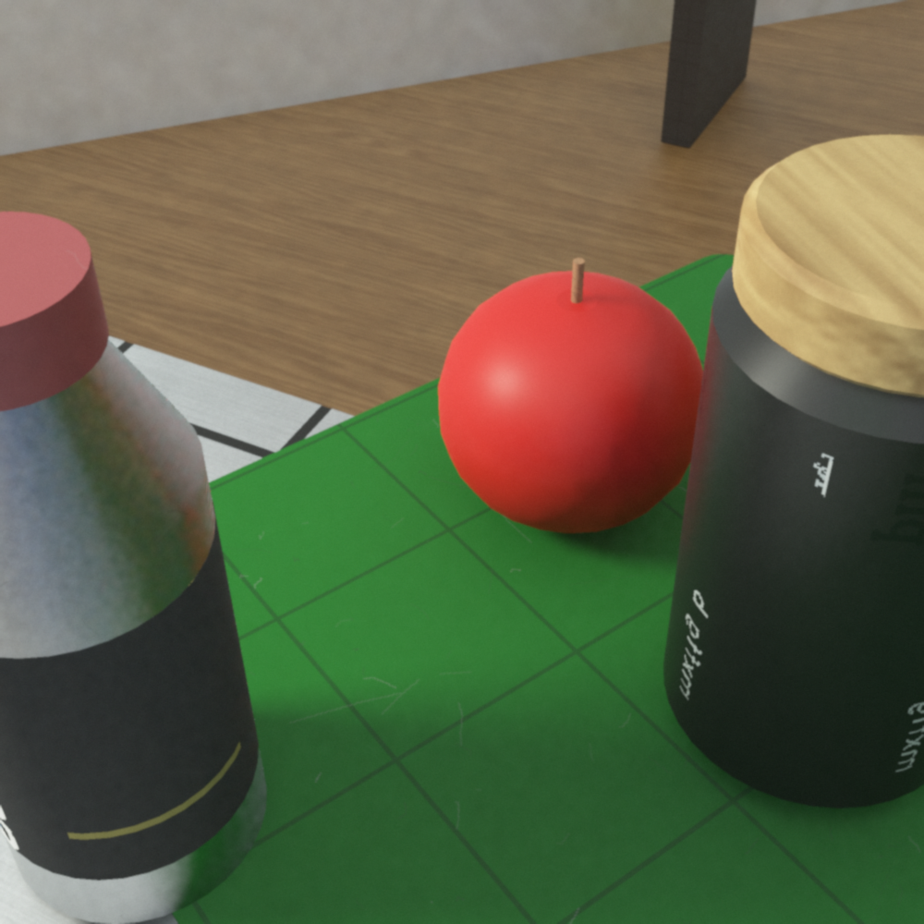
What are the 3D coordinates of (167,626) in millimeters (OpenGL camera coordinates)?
(-45, -25, -201)

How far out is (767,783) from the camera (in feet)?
0.824

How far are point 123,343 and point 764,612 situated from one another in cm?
22.3

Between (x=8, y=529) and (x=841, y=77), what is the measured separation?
2713 mm

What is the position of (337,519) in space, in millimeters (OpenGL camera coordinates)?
(-30, -14, -321)

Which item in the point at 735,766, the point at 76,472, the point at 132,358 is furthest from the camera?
the point at 132,358

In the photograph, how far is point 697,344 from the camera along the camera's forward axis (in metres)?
0.373

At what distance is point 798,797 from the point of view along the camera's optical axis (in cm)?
25.0

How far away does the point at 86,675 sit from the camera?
0.196 meters

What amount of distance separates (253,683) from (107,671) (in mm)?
87

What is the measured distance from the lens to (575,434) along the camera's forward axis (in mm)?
278

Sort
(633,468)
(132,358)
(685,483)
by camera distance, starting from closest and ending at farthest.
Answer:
1. (633,468)
2. (685,483)
3. (132,358)

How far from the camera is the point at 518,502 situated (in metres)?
0.292

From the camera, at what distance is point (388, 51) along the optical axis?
257.7cm

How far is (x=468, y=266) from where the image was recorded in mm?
2136

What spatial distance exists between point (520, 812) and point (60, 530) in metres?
0.117

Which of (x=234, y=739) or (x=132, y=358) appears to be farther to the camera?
(x=132, y=358)

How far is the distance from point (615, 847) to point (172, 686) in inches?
3.75

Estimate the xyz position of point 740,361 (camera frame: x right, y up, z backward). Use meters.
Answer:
(0.044, 0.016, -0.205)

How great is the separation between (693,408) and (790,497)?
0.086 m

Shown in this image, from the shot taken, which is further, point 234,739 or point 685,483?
point 685,483

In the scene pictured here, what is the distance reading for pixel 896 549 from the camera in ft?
0.671

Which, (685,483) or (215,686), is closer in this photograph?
(215,686)
